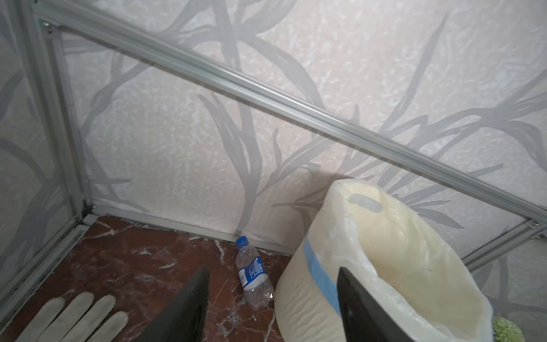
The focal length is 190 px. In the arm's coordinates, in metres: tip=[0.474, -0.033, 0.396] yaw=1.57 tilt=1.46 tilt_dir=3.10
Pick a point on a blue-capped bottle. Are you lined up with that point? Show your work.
Blue-capped bottle: pixel (257, 285)
Going straight down, the gripper lands: below the image
Error right in the image: about 0.106 m
Error up in the image: about 0.183 m
Image right, in the arm's axes = (cos(yaw), sin(yaw)) = (cos(1.57), sin(1.57)) = (0.001, 1.000)
Image up, in the arm's axes = (-sin(yaw), cos(yaw)) = (-1.000, 0.001)
Move = error right * image right + error up * image up = 0.106 * (0.001, 1.000) + 0.183 * (-1.000, 0.001) = (-0.183, 0.106) m
Goal = tip + move = (0.474, -0.033) + (-0.183, 0.106) = (0.291, 0.073) m
Length of the move = sqrt((-0.183)^2 + 0.106^2) = 0.211 m
Lined up (within 0.02 m)? 0.211 >= 0.02, so no
